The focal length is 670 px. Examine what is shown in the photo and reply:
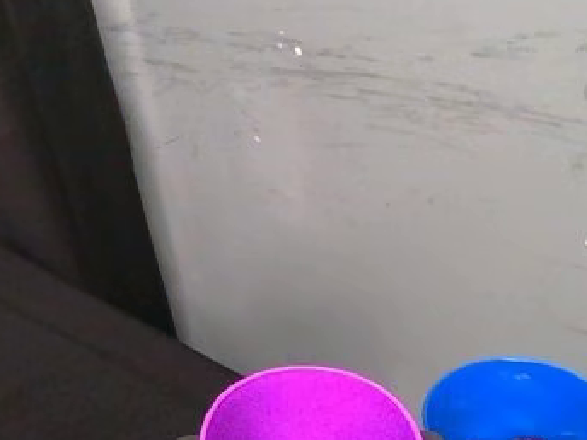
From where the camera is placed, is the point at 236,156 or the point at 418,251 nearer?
the point at 418,251

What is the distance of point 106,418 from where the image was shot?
1.636ft

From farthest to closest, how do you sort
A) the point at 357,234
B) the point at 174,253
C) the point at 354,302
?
the point at 174,253, the point at 354,302, the point at 357,234

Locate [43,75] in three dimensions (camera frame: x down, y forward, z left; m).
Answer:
(-0.178, 0.821, 0.309)

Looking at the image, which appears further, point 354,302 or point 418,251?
point 354,302

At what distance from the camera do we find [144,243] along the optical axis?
100.7 cm

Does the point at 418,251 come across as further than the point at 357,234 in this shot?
No

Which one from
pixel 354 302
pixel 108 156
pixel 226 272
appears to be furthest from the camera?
pixel 226 272

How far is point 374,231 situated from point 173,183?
37.2 centimetres

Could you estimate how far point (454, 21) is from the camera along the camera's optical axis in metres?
0.579

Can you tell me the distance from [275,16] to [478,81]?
24.2cm

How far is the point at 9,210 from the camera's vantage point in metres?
0.834

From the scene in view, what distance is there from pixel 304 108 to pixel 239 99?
108 mm

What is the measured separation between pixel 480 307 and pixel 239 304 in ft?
1.380

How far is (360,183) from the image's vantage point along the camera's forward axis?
72.8 centimetres

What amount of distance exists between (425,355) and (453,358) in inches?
1.47

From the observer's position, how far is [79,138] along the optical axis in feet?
2.878

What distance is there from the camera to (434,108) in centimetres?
62.6

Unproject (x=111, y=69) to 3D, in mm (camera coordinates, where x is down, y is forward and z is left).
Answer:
(-213, 944, 257)

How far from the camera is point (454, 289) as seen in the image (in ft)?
2.285

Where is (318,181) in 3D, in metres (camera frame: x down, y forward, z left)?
(-0.043, 0.775, -0.027)

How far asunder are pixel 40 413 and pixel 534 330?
45.1 centimetres

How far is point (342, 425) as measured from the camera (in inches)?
6.46
